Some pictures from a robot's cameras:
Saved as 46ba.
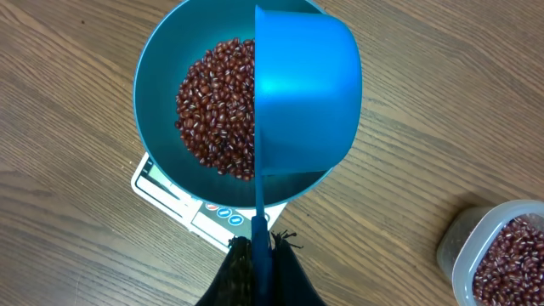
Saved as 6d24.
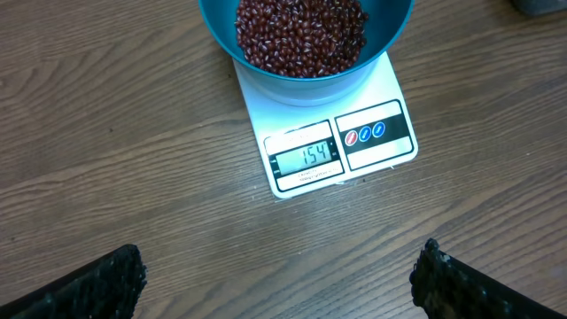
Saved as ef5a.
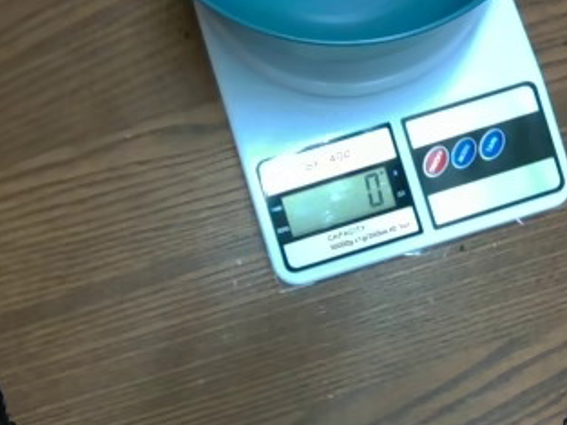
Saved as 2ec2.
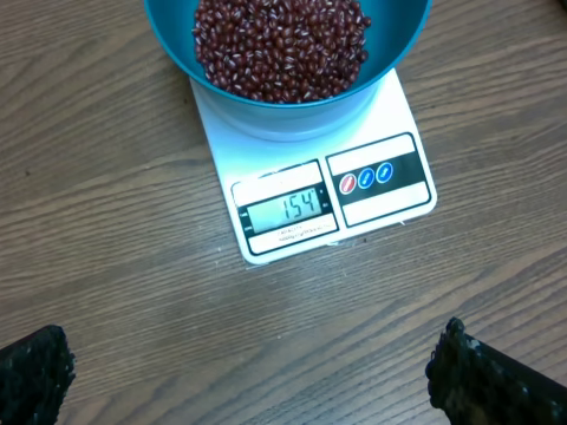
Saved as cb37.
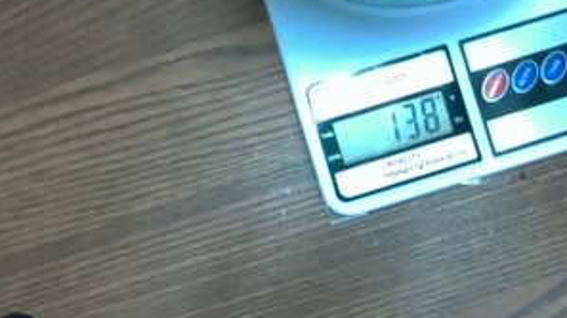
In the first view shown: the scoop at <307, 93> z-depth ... 10.5 centimetres
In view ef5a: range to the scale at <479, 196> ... 28.1 centimetres
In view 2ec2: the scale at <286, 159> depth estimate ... 28.5 centimetres
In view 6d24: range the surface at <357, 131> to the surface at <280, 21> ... 12.4 centimetres
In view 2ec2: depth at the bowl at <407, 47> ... 21.1 centimetres
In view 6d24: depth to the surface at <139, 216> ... 29.4 centimetres
